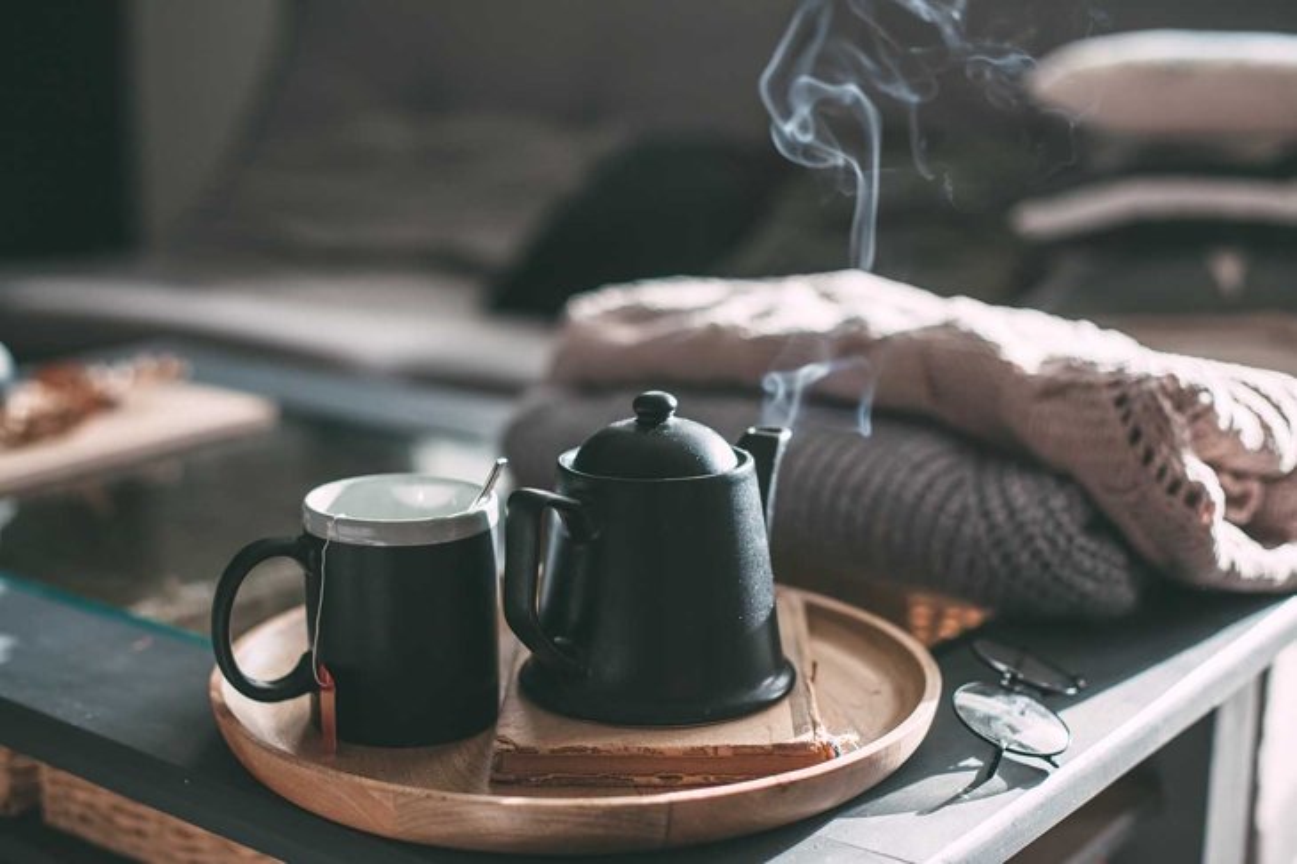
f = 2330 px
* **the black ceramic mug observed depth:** 104.7 centimetres
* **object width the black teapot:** 14.7 centimetres
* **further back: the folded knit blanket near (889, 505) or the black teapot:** the folded knit blanket
